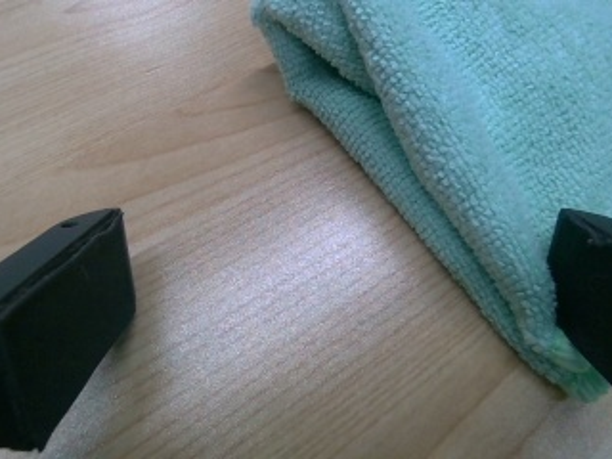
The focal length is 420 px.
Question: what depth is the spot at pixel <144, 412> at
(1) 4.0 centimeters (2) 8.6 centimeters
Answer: 2

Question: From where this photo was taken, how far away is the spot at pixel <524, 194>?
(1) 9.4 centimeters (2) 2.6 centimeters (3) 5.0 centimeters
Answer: 1

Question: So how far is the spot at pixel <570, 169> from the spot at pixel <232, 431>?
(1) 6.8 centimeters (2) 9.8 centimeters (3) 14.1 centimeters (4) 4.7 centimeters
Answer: 2

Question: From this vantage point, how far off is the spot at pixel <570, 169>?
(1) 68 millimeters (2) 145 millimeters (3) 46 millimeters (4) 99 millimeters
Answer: 4

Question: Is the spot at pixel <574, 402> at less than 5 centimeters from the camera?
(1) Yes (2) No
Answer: 2

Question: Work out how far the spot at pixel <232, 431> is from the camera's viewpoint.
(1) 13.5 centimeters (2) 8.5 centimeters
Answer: 2

